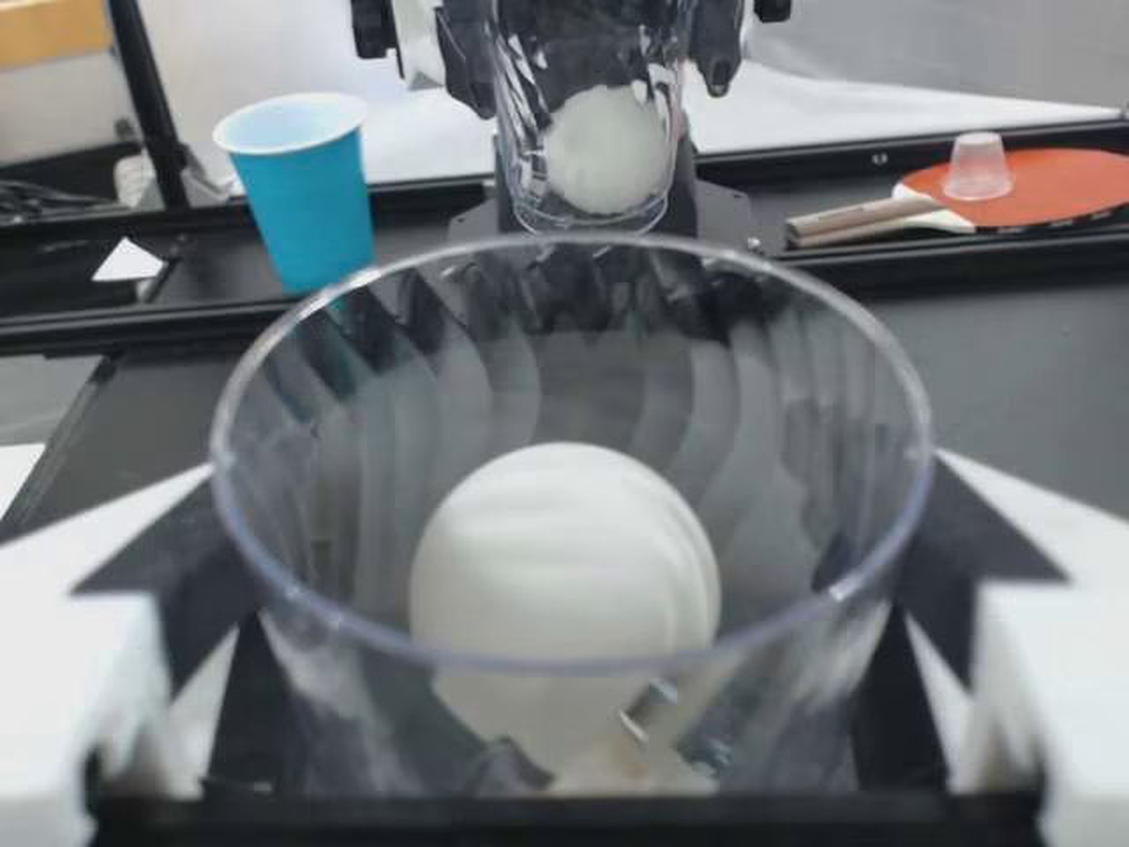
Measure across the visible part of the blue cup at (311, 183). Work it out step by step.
Real span: about 7.5 cm
Edges: (252, 212), (361, 161)
Span in the image = sqrt((361 - 252)^2 + (212 - 161)^2) = 120 px
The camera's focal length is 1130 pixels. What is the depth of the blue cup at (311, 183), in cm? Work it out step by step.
Depth = focal length * real span / span in the image = 1130 * 7.5 / 120 = 70.6 cm
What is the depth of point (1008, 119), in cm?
83.6
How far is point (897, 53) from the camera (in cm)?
92.1
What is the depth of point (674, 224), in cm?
69.5
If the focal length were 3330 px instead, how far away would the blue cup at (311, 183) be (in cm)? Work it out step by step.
Depth = focal length * real span / span in the image = 3330 * 7.5 / 120 = 208.1 cm
